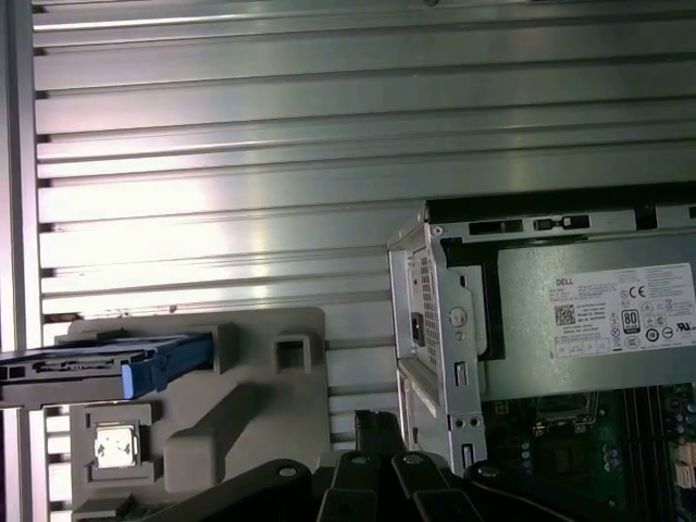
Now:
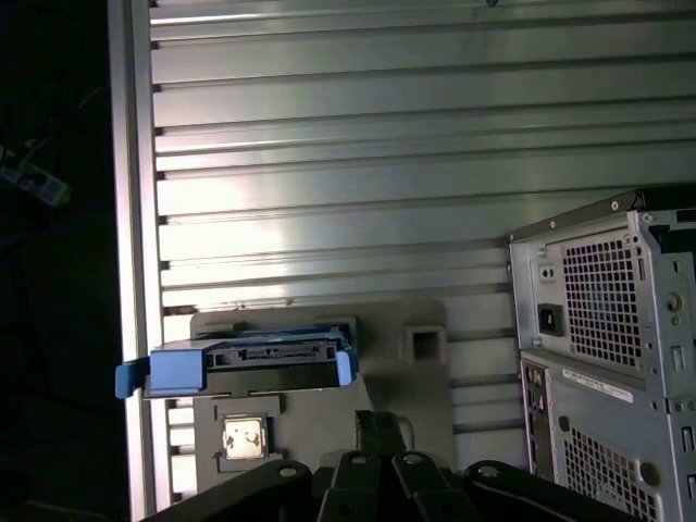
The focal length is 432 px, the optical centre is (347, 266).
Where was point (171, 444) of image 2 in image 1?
[48, 452]
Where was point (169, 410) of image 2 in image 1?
[47, 418]
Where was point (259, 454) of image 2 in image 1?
[130, 462]
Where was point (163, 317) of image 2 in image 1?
[43, 324]
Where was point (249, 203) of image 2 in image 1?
[131, 211]
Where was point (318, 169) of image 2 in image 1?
[199, 176]
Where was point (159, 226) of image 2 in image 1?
[40, 234]
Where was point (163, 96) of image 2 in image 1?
[49, 103]
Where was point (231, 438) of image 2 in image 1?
[102, 447]
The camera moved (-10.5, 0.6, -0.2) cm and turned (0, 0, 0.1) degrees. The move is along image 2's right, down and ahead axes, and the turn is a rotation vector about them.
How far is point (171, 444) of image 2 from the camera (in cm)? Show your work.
Same point in image 1: (48, 452)
Lens distortion: small
With the camera's turn undone = (48, 452) rotated by (0, 0, -0.1) degrees = (48, 453)
Shift in x = 48 - 171 = -123 px
Pixels from centre = 48 - 347 = -299 px
Depth = (focal length * move right - pixels from centre * move ahead) / shift = (432 * (-10.5) - (-299) * (-0.2)) / (-123) = (-4536 - 59.8) / (-123) = -4595.8 / (-123) = 37.4 cm
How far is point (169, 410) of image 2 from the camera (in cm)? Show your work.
Same point in image 1: (47, 418)
Lens distortion: small
With the camera's turn undone = (47, 418) rotated by (0, 0, -0.1) degrees = (47, 419)
Shift in x = 47 - 169 = -122 px
Pixels from centre = 47 - 347 = -300 px
Depth = (focal length * move right - pixels from centre * move ahead) / shift = (432 * (-10.5) - (-300) * (-0.2)) / (-122) = (-4536 - 60) / (-122) = -4596 / (-122) = 37.7 cm
